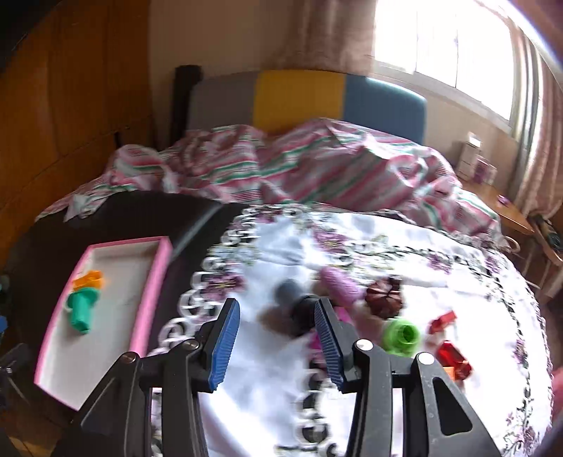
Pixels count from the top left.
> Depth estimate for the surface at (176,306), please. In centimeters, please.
27.2
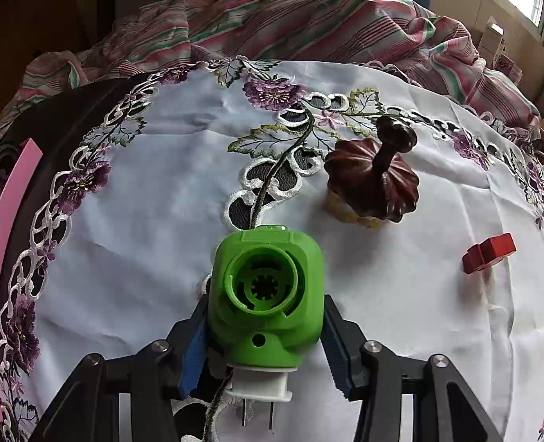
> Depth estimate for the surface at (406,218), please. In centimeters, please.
15.7
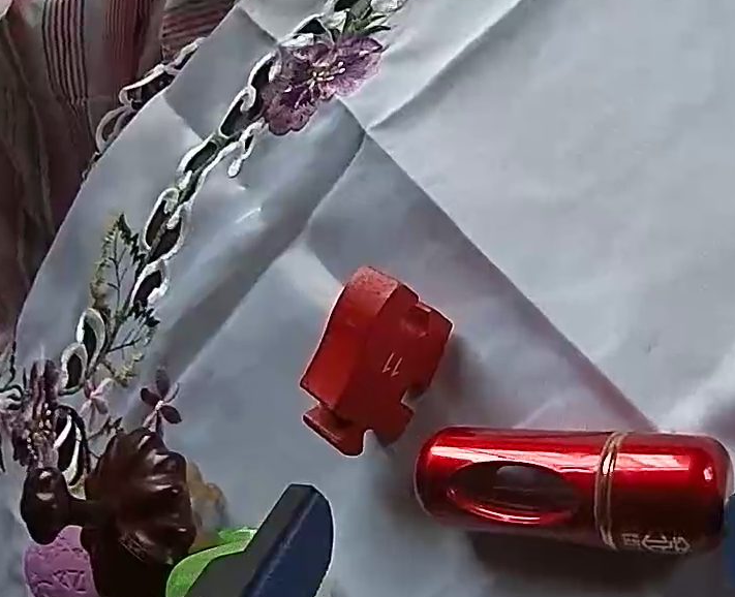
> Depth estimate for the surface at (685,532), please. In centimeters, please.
10.9
